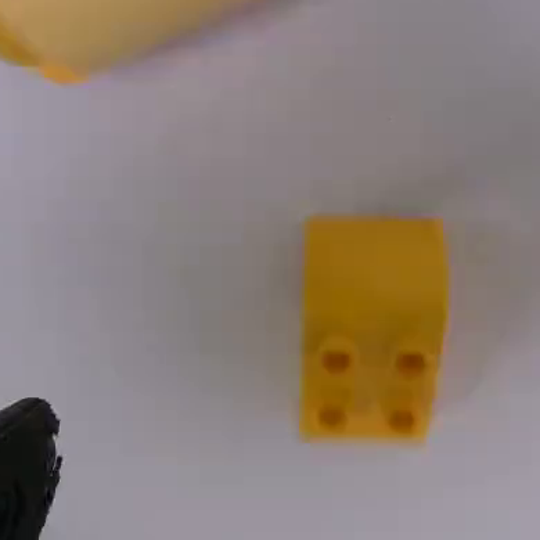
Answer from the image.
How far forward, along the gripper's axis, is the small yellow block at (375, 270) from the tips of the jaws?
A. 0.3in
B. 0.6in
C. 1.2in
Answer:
C
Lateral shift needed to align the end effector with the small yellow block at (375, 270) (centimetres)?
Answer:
1.3cm right
